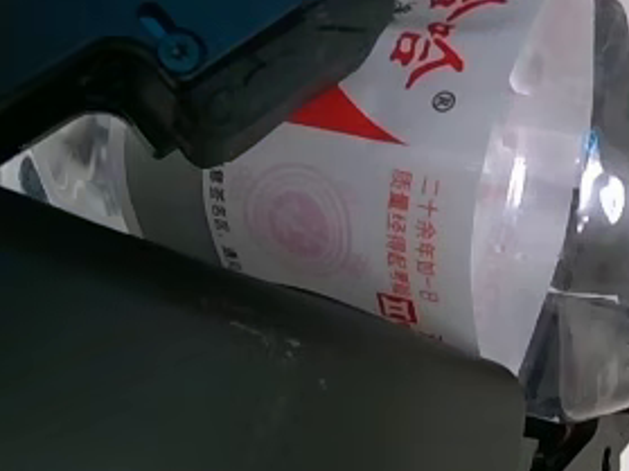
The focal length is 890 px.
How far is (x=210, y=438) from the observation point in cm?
6.7

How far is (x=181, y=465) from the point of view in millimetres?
66

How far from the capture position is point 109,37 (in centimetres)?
7.3

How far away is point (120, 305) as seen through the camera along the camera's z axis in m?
0.063

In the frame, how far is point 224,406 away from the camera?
0.222 feet

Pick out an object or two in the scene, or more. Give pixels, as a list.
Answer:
- bottle [627,215]

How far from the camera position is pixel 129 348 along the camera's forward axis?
63mm

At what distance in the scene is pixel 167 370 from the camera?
6.5 centimetres
